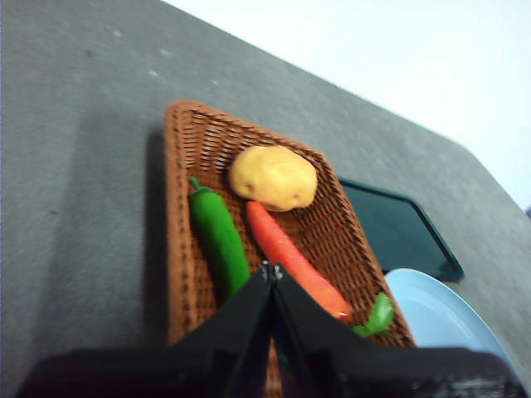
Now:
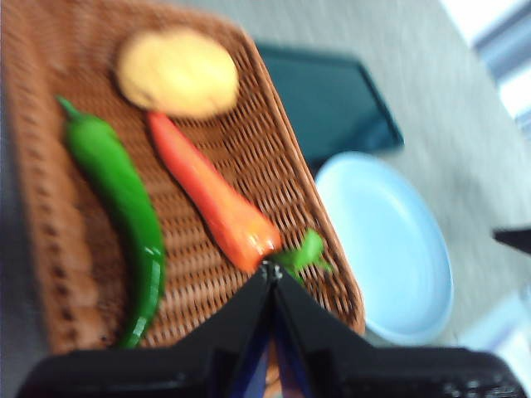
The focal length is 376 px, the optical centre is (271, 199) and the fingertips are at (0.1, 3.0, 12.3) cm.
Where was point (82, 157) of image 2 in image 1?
[200, 215]
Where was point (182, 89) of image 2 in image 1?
[277, 183]
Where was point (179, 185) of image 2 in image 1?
[264, 257]
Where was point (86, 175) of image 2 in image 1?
[199, 234]
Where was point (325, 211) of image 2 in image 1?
[391, 293]
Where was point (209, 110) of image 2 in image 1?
[293, 205]
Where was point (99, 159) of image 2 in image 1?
[212, 216]
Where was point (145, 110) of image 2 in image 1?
[245, 199]
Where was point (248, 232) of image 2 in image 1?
[323, 300]
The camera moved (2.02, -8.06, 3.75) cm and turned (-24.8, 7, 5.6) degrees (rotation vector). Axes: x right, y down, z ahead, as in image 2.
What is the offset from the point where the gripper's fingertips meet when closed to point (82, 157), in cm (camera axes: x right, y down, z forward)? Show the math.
In image 1: (200, 215)
Lens distortion: small
Corrected for the turn = (200, 215) rotated by (24.8, -7, -5.6) degrees = (136, 53)
Parallax in y = 53 - 157 = -104 px
Pixels from centre = 53 - 199 = -146 px
Depth = (focal length · move down - pixels from centre · move ahead) / parallax = (376 · (-8.06) - (-146) · 3.75) / (-104) = (-3030.56 - (-547.5)) / (-104) = -2483.06 / (-104) = 23.9 cm
Right of the camera = (x - centre x) · depth / focal length = (82 - 271) · 23.9 / 376 = -12.0 cm
Down from the camera = (y - centre y) · depth / focal length = (157 - 199) · 23.9 / 376 = -2.7 cm
Offset = (right, down, depth) - fingertips = (-12.0, -2.7, 23.9) - (0.1, 3.0, 12.3) = (-12.1, -5.7, 11.6) cm
Between the fingers? no
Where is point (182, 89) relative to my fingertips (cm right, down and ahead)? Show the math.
In image 1: (277, 183)
Lens distortion: small
Corrected for the turn = (277, 183) rotated by (24.8, -7, -5.6) degrees = (217, 7)
Parallax in y = 7 - 89 = -82 px
Pixels from centre = 7 - 199 = -192 px
Depth = (focal length · move down - pixels from centre · move ahead) / parallax = (376 · (-8.06) - (-192) · 3.75) / (-82) = (-3030.56 - (-720)) / (-82) = -2310.56 / (-82) = 28.2 cm
Right of the camera = (x - centre x) · depth / focal length = (182 - 271) · 28.2 / 376 = -6.7 cm
Down from the camera = (y - centre y) · depth / focal length = (89 - 199) · 28.2 / 376 = -8.2 cm
Offset = (right, down, depth) - fingertips = (-6.7, -8.2, 28.2) - (0.1, 3.0, 12.3) = (-6.8, -11.2, 15.9) cm
Between the fingers? no
